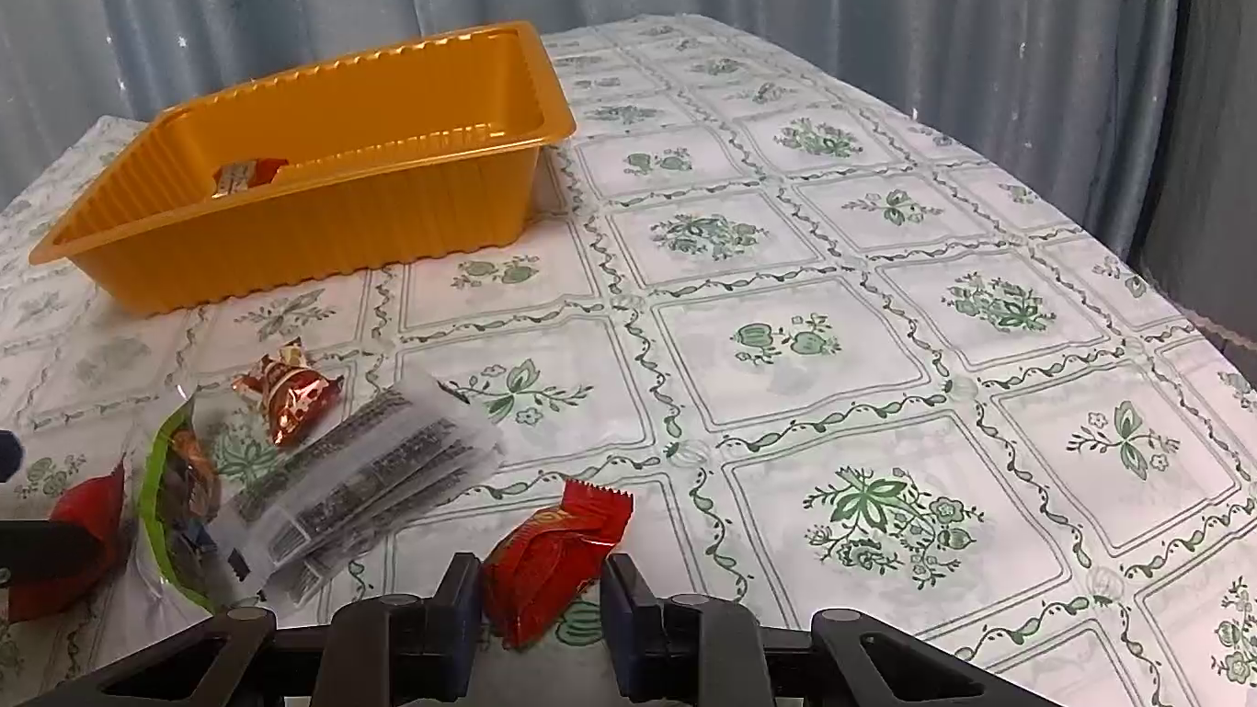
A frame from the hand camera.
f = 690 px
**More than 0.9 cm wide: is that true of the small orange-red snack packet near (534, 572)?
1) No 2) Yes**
2

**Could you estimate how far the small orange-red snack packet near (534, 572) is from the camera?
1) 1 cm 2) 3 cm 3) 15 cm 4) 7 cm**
3

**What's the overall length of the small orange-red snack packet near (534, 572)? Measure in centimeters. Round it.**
4 cm

